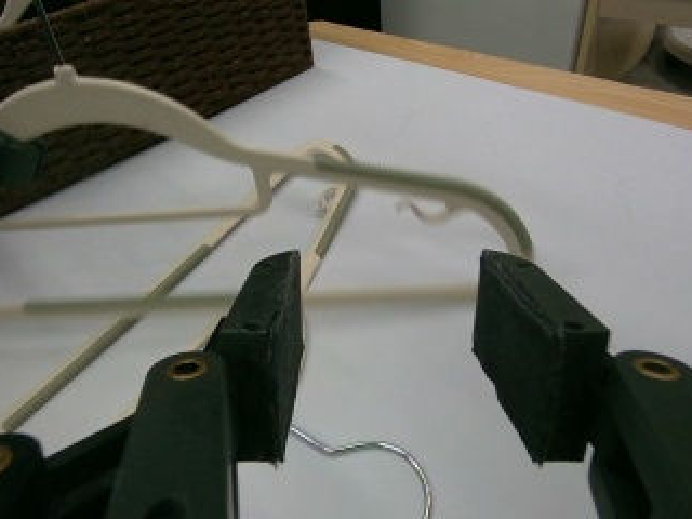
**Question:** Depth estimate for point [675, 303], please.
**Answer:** Point [675, 303] sits about 0.239 meters away.

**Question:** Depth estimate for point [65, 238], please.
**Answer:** Point [65, 238] sits about 0.350 meters away.

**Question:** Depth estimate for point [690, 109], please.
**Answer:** Point [690, 109] sits about 0.400 meters away.

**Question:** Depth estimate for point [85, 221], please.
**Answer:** Point [85, 221] sits about 0.361 meters away.

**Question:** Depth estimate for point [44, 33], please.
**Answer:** Point [44, 33] sits about 0.345 meters away.

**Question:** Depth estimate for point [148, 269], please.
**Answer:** Point [148, 269] sits about 0.313 meters away.

